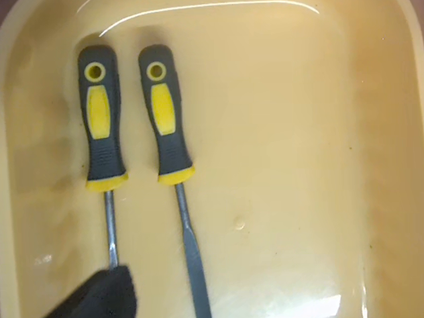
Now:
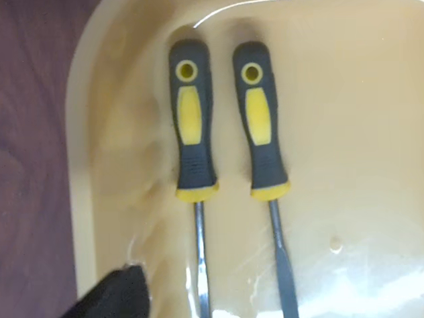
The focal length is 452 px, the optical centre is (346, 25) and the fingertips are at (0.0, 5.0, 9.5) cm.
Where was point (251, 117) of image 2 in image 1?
[157, 110]
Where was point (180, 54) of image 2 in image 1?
[88, 57]
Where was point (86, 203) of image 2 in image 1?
[4, 200]
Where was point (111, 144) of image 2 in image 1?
[23, 143]
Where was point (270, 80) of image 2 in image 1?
[173, 76]
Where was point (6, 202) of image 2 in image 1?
out of view
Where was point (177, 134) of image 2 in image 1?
[87, 131]
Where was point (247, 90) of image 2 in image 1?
[153, 86]
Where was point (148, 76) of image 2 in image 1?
[58, 80]
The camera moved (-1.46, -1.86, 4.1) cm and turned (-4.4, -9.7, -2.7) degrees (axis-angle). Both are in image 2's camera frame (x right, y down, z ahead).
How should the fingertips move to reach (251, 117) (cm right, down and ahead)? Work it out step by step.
Match in image 1: (157, 110)
Lens distortion: small
With the camera's turn undone = (157, 110) rotated by (4.4, 9.7, 2.7) degrees = (240, 64)
Disparity in y = 64 - 117 = -53 px
Pixels from centre = 64 - 25 = 39 px
Depth = (focal length × move down - pixels from centre × move ahead) / disparity = (452 × (-1.86) - 39 × 4.1) / (-53) = (-840.72 - 159.9) / (-53) = -1000.62 / (-53) = 18.9 cm
Right of the camera ≈ -3.9 cm
Down from the camera ≈ 3.6 cm
From the fingertips = (right, down, depth) - fingertips = (-3.9, 3.6, 18.9) - (0.0, 5.0, 9.5) = (-3.9, -1.4, 9.4) cm
Between the fingers? no
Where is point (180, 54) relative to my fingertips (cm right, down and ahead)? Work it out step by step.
Match in image 1: (88, 57)
Lens distortion: small
With the camera's turn undone = (88, 57) rotated by (4.4, 9.7, 2.7) degrees = (181, 12)
Disparity in y = 12 - 54 = -42 px
Pixels from centre = 12 - 25 = -13 px
Depth = (focal length × move down - pixels from centre × move ahead) / disparity = (452 × (-1.86) - (-13) × 4.1) / (-42) = (-840.72 - (-53.3)) / (-42) = -787.42 / (-42) = 18.7 cm
Right of the camera = (x - centre x) × depth / focal length = (180 - 346) × 18.7 / 452 = -6.9 cm
Down from the camera = (y - centre y) × depth / focal length = (54 - 25) × 18.7 / 452 = 1.2 cm
From the fingertips = (right, down, depth) - fingertips = (-6.9, 1.2, 18.7) - (0.0, 5.0, 9.5) = (-6.9, -3.8, 9.2) cm
Between the fingers? no
